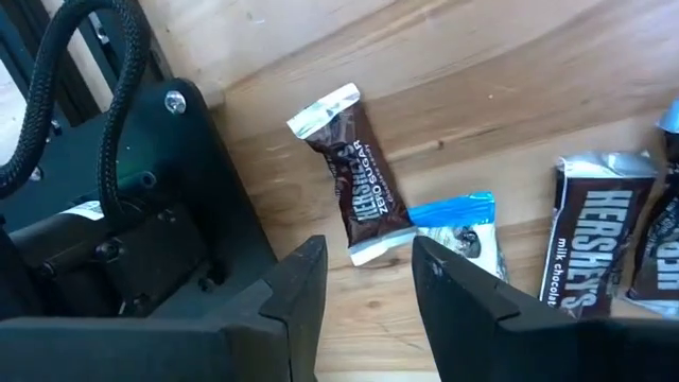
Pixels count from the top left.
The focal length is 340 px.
> In 3D, how far are the fingertips from the dark brown candy bar at pixel column 331, row 123? Round it.
0.06m
